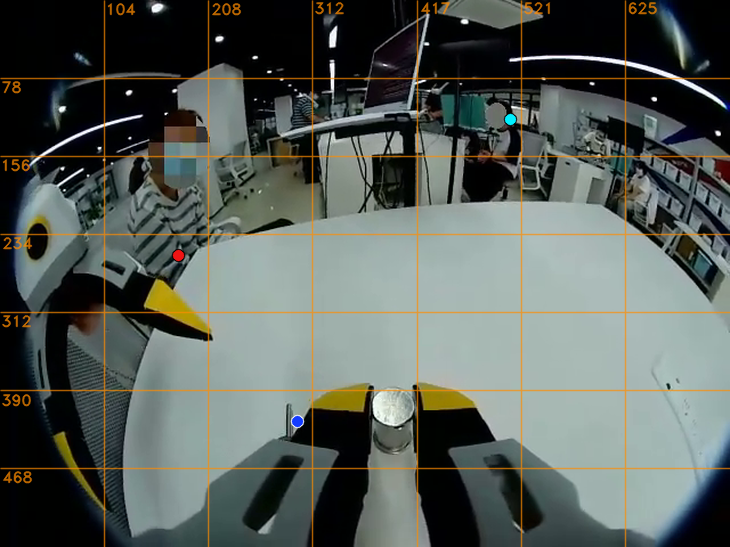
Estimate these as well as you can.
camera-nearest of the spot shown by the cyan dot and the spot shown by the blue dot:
The spot shown by the blue dot
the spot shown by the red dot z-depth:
0.533m
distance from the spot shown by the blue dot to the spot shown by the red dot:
0.687m
